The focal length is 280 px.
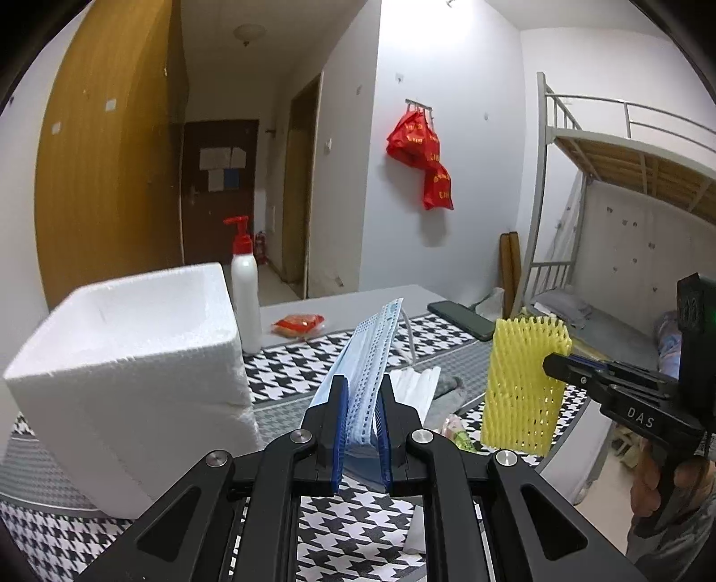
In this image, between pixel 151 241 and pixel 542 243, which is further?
pixel 542 243

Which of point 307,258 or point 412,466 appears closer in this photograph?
point 412,466

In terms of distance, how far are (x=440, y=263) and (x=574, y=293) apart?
46.50 inches

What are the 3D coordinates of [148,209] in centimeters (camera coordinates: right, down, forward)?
(-147.6, -71.0, 140.6)

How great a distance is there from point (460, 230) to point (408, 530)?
75.04 inches

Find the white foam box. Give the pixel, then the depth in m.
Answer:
[129,367], 0.099 m

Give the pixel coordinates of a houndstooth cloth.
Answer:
(358, 527)

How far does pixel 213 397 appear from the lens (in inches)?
5.19

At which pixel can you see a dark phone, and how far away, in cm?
(462,321), 52.9 cm

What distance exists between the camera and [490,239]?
2.00 meters

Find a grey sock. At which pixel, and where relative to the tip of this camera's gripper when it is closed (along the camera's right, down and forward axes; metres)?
[446,390], offset (0.109, 0.064, 0.195)

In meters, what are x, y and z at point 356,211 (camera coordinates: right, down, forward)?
(-0.019, -0.551, 1.460)

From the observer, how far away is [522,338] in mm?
202

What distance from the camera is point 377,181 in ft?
4.44

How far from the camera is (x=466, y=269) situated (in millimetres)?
1967

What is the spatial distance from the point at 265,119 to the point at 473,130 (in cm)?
285.9

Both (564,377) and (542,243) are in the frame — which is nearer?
(564,377)

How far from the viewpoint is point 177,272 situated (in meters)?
0.23

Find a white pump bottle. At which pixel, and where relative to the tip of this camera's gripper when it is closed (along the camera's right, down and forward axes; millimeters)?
(247, 292), offset (-154, -61, 223)

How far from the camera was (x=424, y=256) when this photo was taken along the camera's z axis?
1711 millimetres

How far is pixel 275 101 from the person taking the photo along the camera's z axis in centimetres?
275.7

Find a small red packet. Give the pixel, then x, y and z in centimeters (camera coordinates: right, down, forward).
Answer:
(298, 323), at (-10.2, 2.0, 44.8)

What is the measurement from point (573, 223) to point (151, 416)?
2524 millimetres
